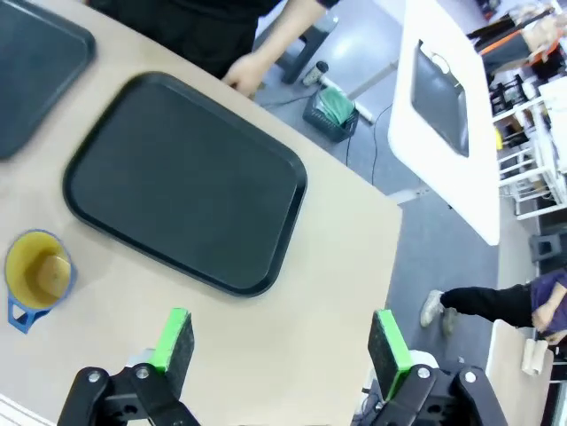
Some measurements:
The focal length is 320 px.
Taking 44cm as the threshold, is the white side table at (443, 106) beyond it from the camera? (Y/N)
Y
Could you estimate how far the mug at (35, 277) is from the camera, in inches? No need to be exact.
12in
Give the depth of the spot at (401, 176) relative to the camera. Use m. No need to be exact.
2.02m
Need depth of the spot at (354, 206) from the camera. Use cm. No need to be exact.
61cm
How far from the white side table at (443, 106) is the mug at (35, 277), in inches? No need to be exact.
43in
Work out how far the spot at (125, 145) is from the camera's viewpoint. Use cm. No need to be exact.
41cm
